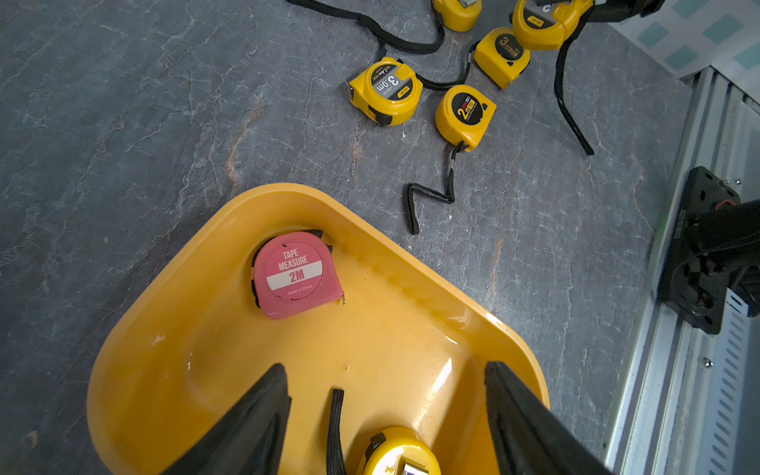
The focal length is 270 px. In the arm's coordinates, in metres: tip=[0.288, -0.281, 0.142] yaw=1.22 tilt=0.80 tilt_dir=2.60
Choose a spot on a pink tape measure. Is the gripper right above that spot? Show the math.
Pink tape measure: pixel (294, 279)
Where the gripper would land: (353, 348)
Error right in the image ≈ -0.047 m
Error up in the image ≈ 0.048 m
Image right, in the arm's axes = (cos(yaw), sin(yaw)) = (cos(1.22), sin(1.22)) = (0.344, 0.939)
Image up, in the arm's axes = (-sin(yaw), cos(yaw)) = (-0.939, 0.344)
Move = error right · image right + error up · image up = -0.047 · (0.344, 0.939) + 0.048 · (-0.939, 0.344) = (-0.061, -0.028) m
New position = tip + move = (0.288, -0.281) + (-0.061, -0.028) = (0.227, -0.309) m
Distance to move = √((-0.061)² + (-0.028)²) = 0.067 m
Lined up (within 0.02 m)? 0.067 ≥ 0.02, so no
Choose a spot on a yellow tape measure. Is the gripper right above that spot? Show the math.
Yellow tape measure: pixel (502, 58)
Where the gripper would land: (353, 348)
Error right in the image ≈ 0.160 m
Error up in the image ≈ 0.287 m
Image right, in the arm's axes = (cos(yaw), sin(yaw)) = (cos(1.22), sin(1.22)) = (0.344, 0.939)
Image up, in the arm's axes = (-sin(yaw), cos(yaw)) = (-0.939, 0.344)
Move = error right · image right + error up · image up = 0.160 · (0.344, 0.939) + 0.287 · (-0.939, 0.344) = (-0.214, 0.249) m
New position = tip + move = (0.288, -0.281) + (-0.214, 0.249) = (0.074, -0.032) m
Distance to move = √((-0.214)² + 0.249²) = 0.328 m
Lined up (within 0.02 m)? 0.328 ≥ 0.02, so no
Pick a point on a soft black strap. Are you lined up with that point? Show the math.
Soft black strap: pixel (418, 48)
Where the gripper would land: (353, 348)
Error right in the image ≈ 0.064 m
Error up in the image ≈ 0.296 m
Image right, in the arm's axes = (cos(yaw), sin(yaw)) = (cos(1.22), sin(1.22)) = (0.344, 0.939)
Image up, in the arm's axes = (-sin(yaw), cos(yaw)) = (-0.939, 0.344)
Move = error right · image right + error up · image up = 0.064 · (0.344, 0.939) + 0.296 · (-0.939, 0.344) = (-0.256, 0.162) m
New position = tip + move = (0.288, -0.281) + (-0.256, 0.162) = (0.032, -0.119) m
Distance to move = √((-0.256)² + 0.162²) = 0.303 m
Lined up (within 0.02 m)? 0.303 ≥ 0.02, so no
